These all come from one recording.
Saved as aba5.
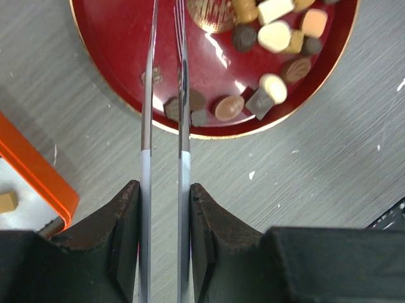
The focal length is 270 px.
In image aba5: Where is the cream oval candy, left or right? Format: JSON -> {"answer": "right"}
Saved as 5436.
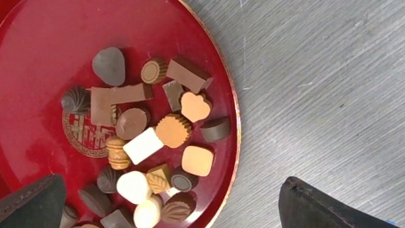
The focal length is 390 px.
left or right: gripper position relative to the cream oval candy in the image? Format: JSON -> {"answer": "right"}
